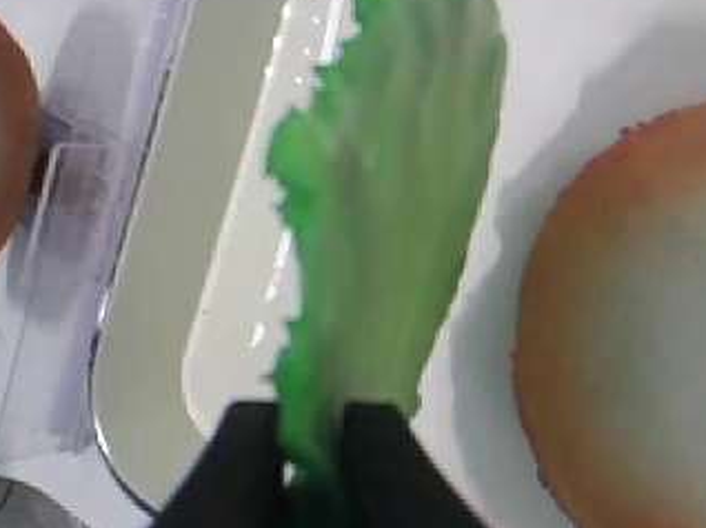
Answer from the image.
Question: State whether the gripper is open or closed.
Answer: Mostly closed, on an object

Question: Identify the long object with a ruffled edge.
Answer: It is a green lettuce leaf.

Question: I need to know which of pixel (74, 29) and the green lettuce leaf located at (398, 178) is farther from the camera.
Answer: pixel (74, 29)

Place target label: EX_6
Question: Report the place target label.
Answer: The place target label is EX_6.

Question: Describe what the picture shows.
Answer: A gripper with dark fingers holds a green lettuce leaf over a pale tray on a white surface, with a round brown-edged object to the right and part of another brown object at the left edge.

